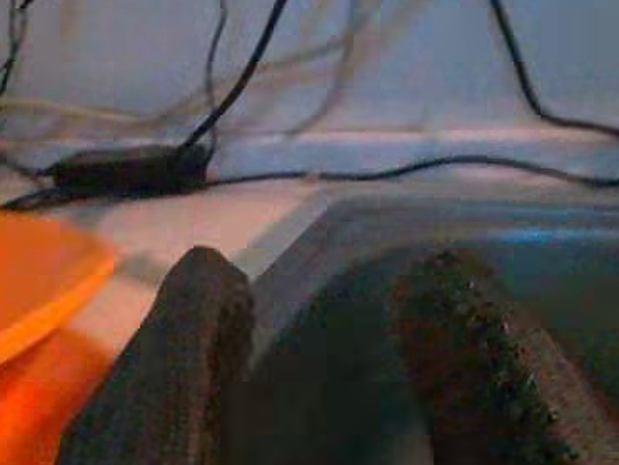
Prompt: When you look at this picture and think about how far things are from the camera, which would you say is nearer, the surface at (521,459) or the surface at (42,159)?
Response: The surface at (521,459).

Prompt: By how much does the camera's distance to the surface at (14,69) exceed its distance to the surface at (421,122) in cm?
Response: 10.7 centimetres.

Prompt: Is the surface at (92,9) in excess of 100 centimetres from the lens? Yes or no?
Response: No.

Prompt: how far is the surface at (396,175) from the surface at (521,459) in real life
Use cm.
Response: 48.2 centimetres.

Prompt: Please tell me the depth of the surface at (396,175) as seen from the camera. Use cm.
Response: 54.1 centimetres.

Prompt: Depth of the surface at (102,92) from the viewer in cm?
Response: 60.7 centimetres.

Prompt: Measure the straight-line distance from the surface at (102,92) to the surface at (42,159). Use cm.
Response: 10.4 centimetres.

